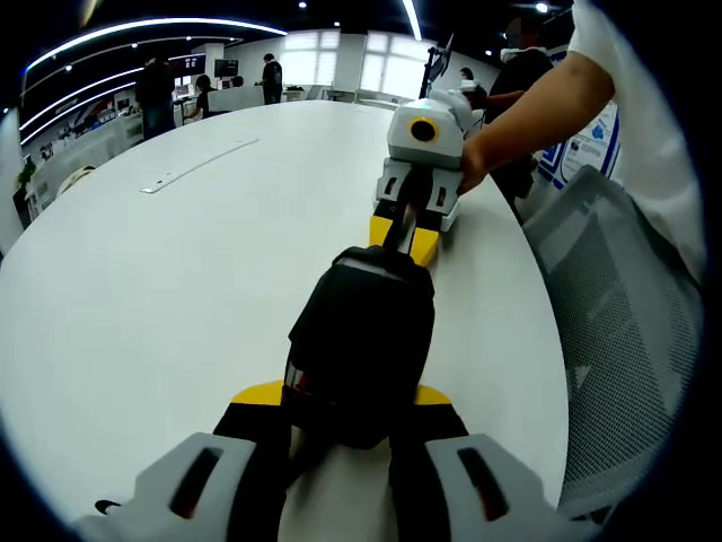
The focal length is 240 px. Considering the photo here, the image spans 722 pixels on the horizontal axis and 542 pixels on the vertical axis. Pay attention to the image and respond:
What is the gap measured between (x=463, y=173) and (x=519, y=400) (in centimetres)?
22.0

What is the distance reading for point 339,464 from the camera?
9.7 cm

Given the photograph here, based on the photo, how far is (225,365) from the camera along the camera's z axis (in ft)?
0.411

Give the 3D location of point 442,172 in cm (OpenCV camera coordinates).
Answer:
(9.4, -10.8, 21.7)

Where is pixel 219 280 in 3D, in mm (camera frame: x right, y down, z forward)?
(-106, 3, 171)

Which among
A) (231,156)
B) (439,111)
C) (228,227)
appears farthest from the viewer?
(231,156)

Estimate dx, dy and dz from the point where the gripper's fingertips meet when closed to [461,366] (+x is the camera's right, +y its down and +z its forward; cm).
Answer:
(7.5, 0.6, 3.3)

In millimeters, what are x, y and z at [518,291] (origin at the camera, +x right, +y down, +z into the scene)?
(183, 17, 215)

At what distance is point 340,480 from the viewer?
0.090 meters

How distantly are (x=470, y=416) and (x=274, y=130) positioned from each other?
71.4 cm

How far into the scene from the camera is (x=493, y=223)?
32.2 cm

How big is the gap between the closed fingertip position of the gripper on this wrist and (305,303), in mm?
75

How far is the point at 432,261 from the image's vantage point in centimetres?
22.6

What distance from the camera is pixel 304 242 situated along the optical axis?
0.217 metres

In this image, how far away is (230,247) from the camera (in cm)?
19.9

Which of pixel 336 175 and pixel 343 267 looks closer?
pixel 343 267

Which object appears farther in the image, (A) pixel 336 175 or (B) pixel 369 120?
(B) pixel 369 120

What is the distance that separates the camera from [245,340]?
14.1cm

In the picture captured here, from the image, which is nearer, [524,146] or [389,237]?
[389,237]

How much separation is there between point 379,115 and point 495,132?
3.492 ft

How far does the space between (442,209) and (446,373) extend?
0.139 metres

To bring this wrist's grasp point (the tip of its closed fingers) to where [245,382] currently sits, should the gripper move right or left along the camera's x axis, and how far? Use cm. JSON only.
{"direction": "left", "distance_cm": 6.7}

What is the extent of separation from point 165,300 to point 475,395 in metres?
0.242

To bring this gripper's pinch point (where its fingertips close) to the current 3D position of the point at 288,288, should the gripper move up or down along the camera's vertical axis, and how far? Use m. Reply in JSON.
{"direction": "up", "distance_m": 0.049}

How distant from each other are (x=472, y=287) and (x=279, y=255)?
0.181 metres

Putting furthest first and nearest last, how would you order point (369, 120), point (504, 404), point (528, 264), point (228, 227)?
1. point (369, 120)
2. point (528, 264)
3. point (228, 227)
4. point (504, 404)

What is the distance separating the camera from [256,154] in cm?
38.7
